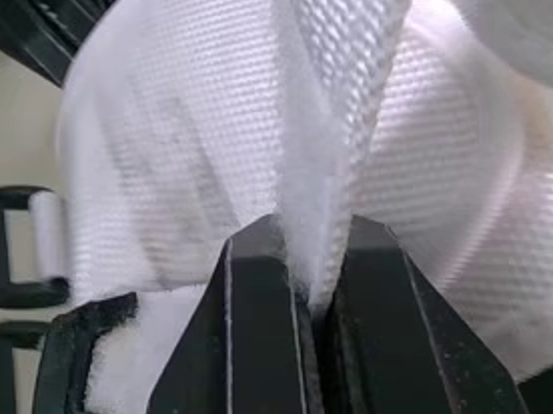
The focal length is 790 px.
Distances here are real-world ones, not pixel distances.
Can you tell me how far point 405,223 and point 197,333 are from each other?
42 mm

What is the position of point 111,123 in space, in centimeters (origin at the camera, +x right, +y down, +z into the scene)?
(-3.0, -1.5, 14.2)

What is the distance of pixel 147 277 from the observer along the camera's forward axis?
0.127 meters

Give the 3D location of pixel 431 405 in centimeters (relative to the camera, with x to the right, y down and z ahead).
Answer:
(1.2, 1.6, 6.3)

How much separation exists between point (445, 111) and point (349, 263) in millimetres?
37

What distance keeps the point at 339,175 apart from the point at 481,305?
0.137ft

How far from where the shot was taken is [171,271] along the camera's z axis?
127 mm

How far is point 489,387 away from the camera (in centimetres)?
6.7

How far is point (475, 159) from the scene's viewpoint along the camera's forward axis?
0.341 feet

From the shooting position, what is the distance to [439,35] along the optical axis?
0.116 metres

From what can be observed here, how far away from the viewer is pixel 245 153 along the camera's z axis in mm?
122

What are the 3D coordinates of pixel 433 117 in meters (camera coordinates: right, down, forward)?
(0.021, -0.012, 0.106)

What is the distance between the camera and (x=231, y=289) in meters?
0.075

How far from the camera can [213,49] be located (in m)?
0.129

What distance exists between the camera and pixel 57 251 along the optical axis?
0.163 meters

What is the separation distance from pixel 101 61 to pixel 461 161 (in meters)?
0.076
